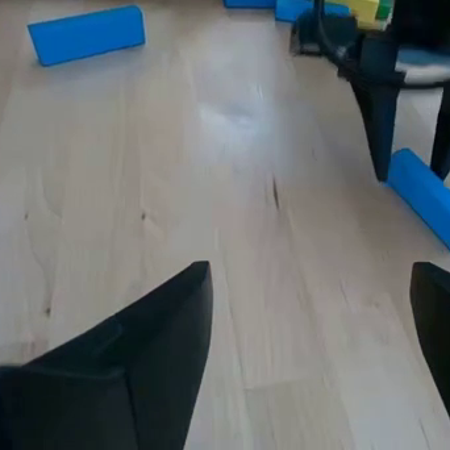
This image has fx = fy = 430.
### Which vertical direction in image space increases the gripper's clearance from the long blue block @ column 250, row 0?
down

### On which side of the long blue block @ column 250, row 0 do the gripper's jaws appear in the photo, left or right?
right

### To get to the yellow block @ column 361, row 1, must the long blue block @ column 250, row 0 move right or left in the picture?
right

### Direction check: does moving the blue bar block @ column 284, row 7 to the yellow block @ column 361, row 1 mean going left or right in the image?
right

